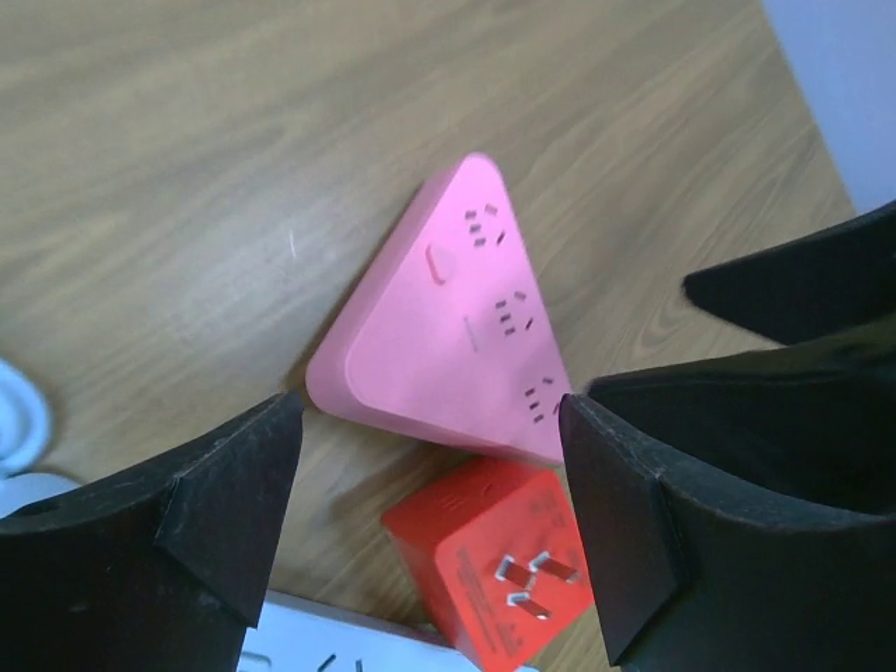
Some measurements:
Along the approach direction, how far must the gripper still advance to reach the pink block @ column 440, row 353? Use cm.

5.2

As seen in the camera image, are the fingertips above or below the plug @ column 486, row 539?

above

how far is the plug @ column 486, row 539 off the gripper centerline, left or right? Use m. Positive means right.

0.018

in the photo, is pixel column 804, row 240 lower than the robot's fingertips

no

